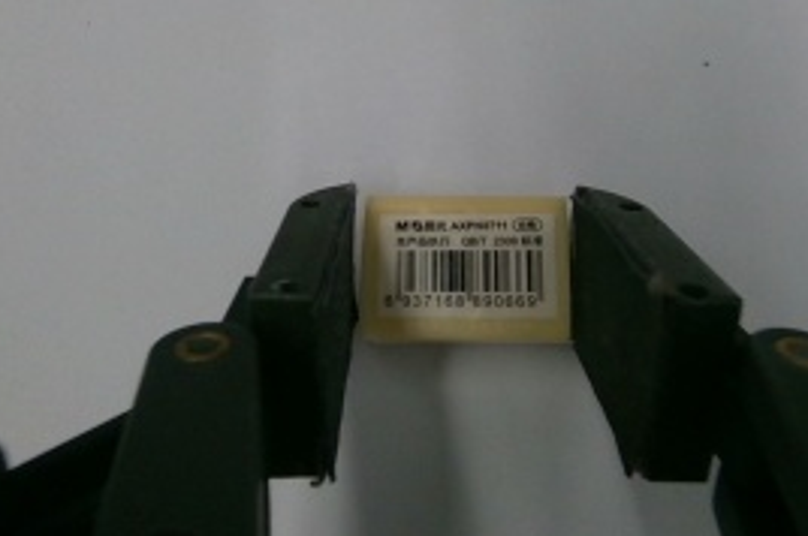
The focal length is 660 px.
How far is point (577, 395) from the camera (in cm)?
10.8
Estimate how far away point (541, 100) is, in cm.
12.2
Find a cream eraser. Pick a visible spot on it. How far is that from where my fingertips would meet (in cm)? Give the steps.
Where the fingertips would meet: pixel (448, 227), depth ≈ 11.2 cm
Cream eraser: pixel (468, 269), depth ≈ 10.3 cm
Forward = object depth − fingertip depth = 10.3 − 11.2 = -0.9 cm
Right of the fingertips ≈ 0.2 cm
Down from the fingertips ≈ 0.6 cm
Total distance = √(forward² + right² + down²) = √((-0.9)² + 0.2² + 0.6²) = 1.1 cm
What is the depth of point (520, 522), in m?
0.104
